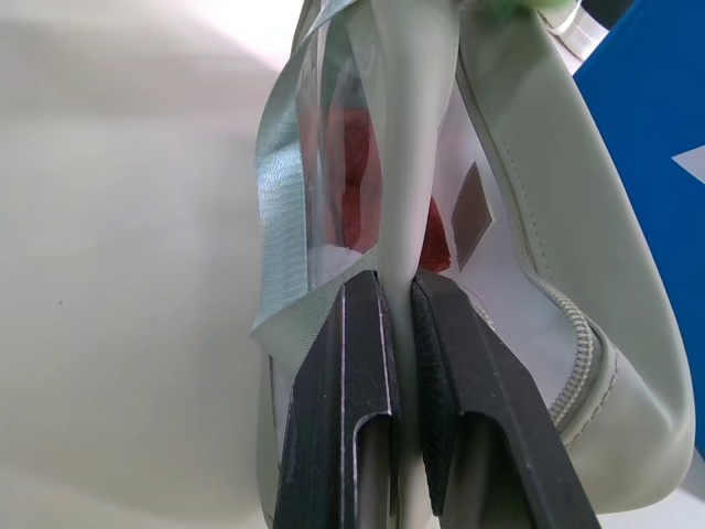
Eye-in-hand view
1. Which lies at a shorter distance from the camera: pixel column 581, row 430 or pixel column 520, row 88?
pixel column 581, row 430
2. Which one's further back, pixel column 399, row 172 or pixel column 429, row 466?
pixel column 399, row 172
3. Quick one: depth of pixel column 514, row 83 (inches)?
5.1 inches
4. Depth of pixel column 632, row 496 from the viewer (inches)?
3.3 inches
